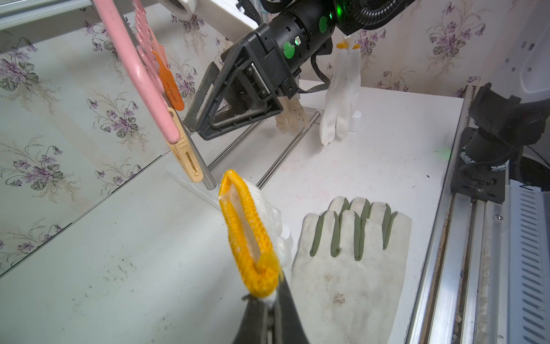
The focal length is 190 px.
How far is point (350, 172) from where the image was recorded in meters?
0.447

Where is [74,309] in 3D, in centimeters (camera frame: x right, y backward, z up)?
(-36.4, -35.6, -24.2)

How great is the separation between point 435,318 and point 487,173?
0.886 ft

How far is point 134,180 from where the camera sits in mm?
577

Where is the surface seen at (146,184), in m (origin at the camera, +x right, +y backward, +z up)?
(-0.360, -0.554, -0.041)

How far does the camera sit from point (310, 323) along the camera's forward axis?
0.269 m

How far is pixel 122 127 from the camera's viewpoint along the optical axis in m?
0.575

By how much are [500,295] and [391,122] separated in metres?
0.391

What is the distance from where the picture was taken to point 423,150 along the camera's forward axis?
44.8 centimetres

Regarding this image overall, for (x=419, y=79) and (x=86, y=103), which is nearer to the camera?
(x=86, y=103)

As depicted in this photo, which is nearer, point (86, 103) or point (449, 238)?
point (449, 238)

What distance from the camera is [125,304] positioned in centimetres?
34.5

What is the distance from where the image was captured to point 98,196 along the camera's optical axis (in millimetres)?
567

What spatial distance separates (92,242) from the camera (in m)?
0.452

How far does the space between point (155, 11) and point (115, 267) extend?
0.637 m

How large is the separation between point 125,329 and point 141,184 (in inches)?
13.67

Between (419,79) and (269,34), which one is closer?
(269,34)
